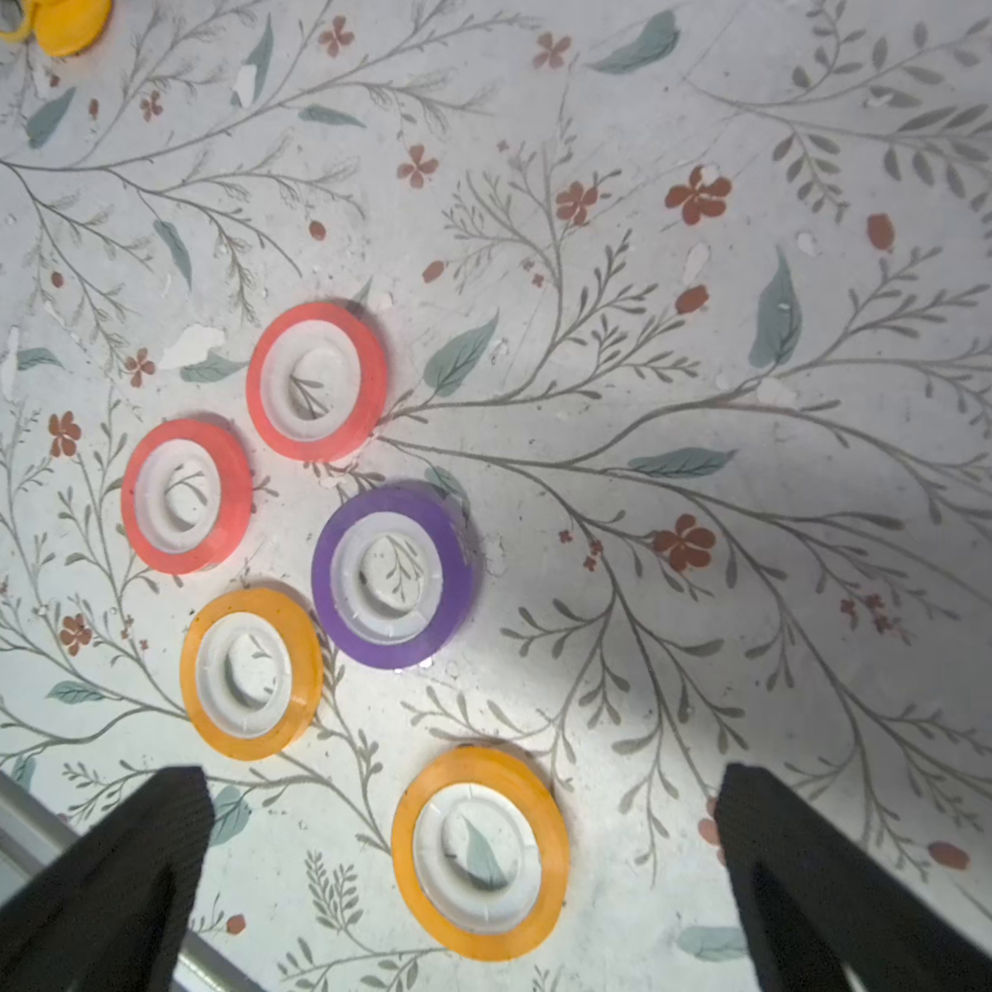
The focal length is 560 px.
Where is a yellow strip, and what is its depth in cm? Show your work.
Position in the image: (477, 766)
Endpoints: (391, 841), (569, 866)
Size in the image = √((569 − 391)² + (866 − 841)²) = 180 px
Actual size ≈ 5.5 cm
Depth = focal length × actual size / size in the image = 560 × 5.5 / 180 = 17.1 cm
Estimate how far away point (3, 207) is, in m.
0.26
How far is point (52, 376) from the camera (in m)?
0.24
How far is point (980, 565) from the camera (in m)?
0.14
